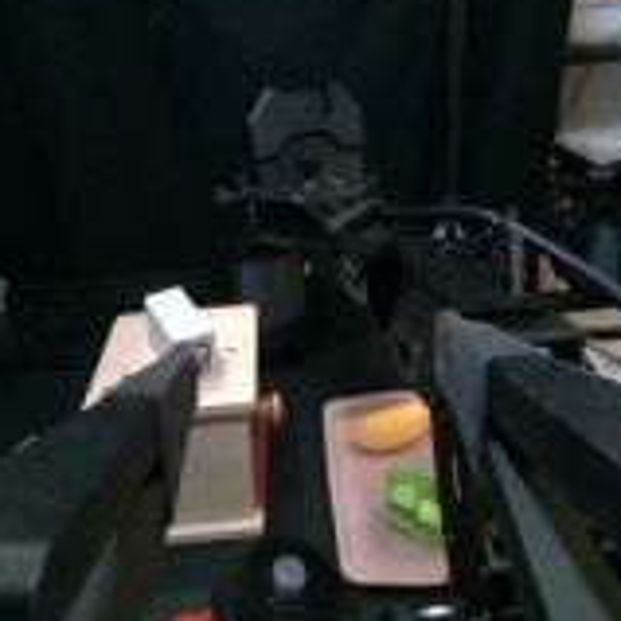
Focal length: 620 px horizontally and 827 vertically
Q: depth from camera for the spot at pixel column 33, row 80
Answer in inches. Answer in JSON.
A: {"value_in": 33.3}
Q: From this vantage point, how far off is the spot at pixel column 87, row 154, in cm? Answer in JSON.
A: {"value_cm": 88.4}
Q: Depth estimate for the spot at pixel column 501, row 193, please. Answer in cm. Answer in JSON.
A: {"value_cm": 96.6}
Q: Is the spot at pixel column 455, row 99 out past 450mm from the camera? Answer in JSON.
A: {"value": true}
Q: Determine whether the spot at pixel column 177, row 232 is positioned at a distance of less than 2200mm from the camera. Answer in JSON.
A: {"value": true}
